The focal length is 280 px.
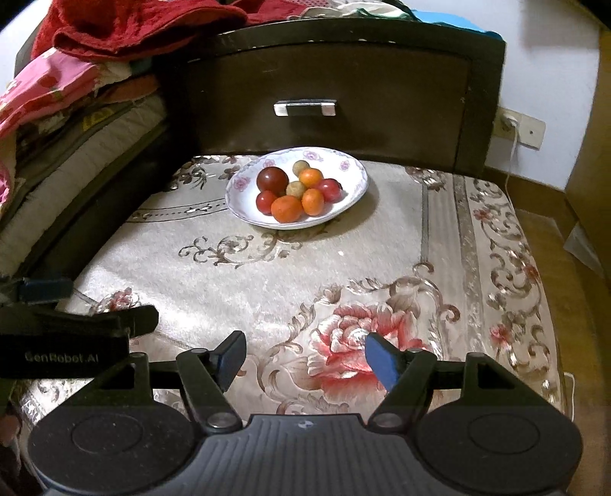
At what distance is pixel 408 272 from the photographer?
0.874 ft

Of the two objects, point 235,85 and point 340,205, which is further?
point 235,85

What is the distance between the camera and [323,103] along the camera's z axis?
341 mm

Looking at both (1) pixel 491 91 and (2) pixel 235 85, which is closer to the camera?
(1) pixel 491 91

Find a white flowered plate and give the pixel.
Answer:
(353, 179)

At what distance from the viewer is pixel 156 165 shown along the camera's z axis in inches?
17.44

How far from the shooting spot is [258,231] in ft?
1.10

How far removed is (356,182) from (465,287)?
183mm

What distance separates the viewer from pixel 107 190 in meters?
0.35

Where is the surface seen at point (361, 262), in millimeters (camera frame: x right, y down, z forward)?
(55, -7, 283)

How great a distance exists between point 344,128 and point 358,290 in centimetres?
25.3

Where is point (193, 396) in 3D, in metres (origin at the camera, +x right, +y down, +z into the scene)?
(-0.030, 0.033, 0.065)

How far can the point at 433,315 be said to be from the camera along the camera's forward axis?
23.0cm

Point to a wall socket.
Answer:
(523, 127)

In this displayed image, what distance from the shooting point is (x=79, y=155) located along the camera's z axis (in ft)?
0.95

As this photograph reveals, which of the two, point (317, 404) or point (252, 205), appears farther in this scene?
point (252, 205)

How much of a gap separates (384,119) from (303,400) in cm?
36.0

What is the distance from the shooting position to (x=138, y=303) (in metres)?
0.28

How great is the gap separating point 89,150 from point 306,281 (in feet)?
1.24

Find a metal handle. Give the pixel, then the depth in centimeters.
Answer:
[304,108], 35.3 centimeters
